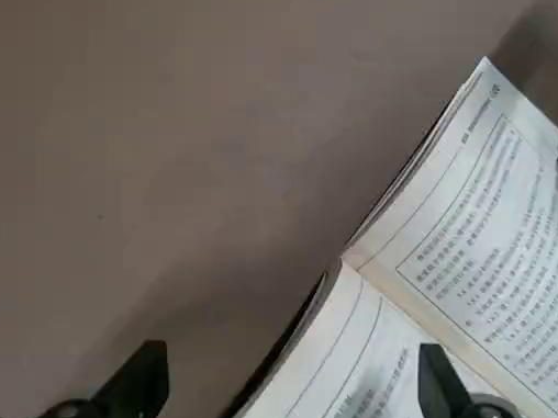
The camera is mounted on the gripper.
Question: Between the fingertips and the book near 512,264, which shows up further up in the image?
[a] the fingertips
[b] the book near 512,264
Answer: b

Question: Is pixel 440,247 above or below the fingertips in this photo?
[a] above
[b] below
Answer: a

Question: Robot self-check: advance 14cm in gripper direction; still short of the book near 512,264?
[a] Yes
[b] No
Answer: b

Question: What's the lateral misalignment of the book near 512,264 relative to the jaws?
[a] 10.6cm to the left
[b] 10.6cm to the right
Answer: b

